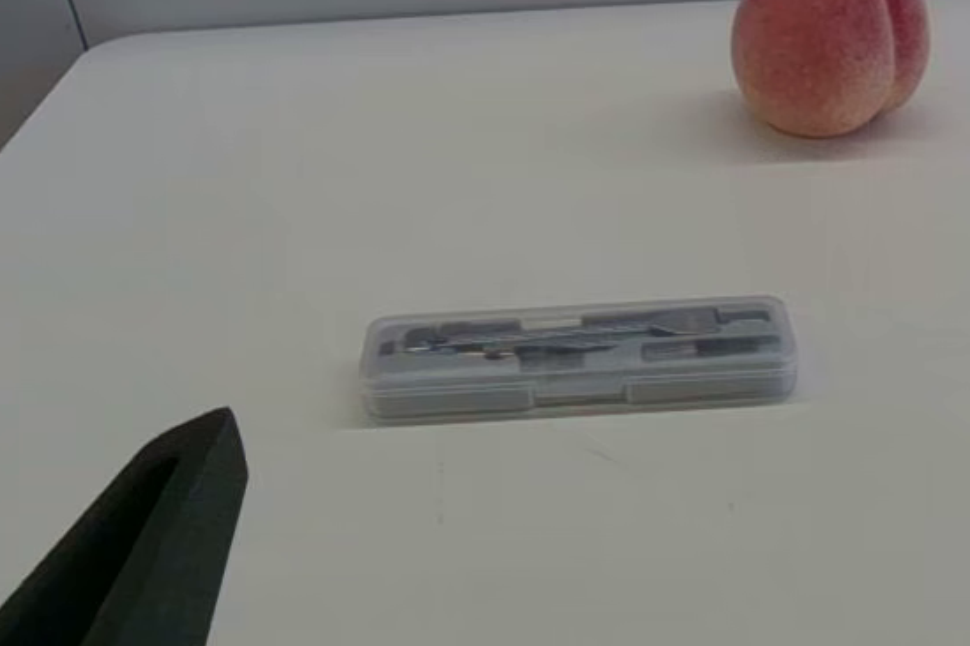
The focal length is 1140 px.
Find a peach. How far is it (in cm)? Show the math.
Pixel: (833, 18)
Edges: (733, 64), (923, 1)
Size in the image = √((923 - 733)² + (64 - 1)²) = 200 px
Actual size ≈ 7.3 cm
Depth = focal length · actual size / size in the image = 1140 · 7.3 / 200 = 41.6 cm
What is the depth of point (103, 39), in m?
0.594
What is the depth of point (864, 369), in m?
0.341
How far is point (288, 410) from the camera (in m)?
0.339
